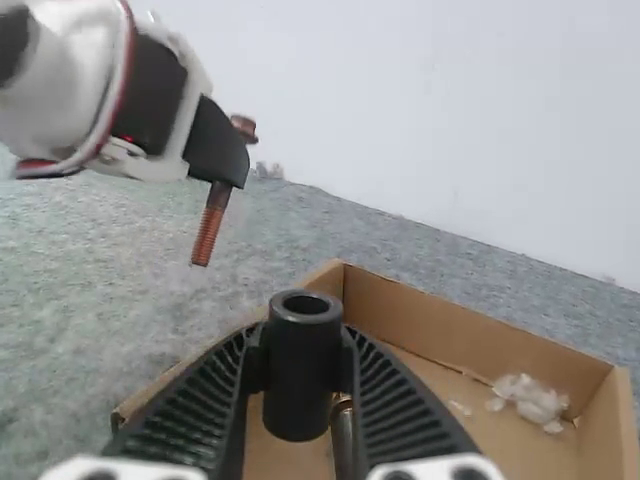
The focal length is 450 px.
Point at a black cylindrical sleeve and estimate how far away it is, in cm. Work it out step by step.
Position in the image: (300, 381)
Endpoints: (299, 441), (306, 289)
Size in the image = √((306 − 299)² + (441 − 289)²) = 152 px
Actual size ≈ 4.0 cm
Distance = focal length × actual size / size in the image = 450 × 4.0 / 152 = 11.8 cm
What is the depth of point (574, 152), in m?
0.347
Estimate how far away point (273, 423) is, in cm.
11.9
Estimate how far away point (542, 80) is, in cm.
34.2
